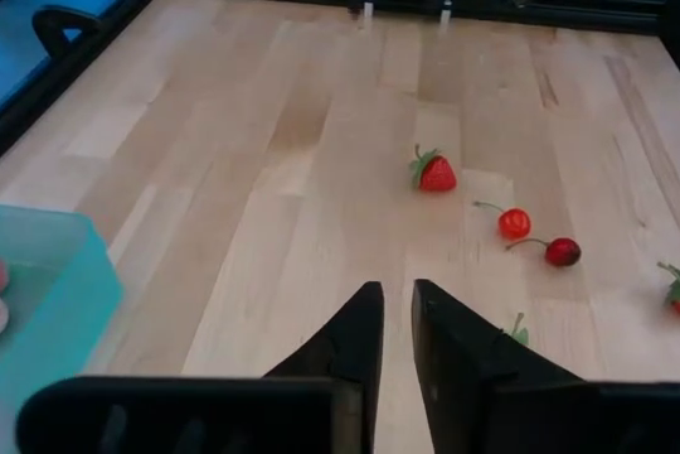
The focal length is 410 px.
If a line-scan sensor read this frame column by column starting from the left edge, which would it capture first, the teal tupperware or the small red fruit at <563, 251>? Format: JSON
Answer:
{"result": "the teal tupperware"}
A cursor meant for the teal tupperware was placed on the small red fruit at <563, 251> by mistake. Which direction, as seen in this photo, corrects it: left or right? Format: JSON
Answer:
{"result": "left"}
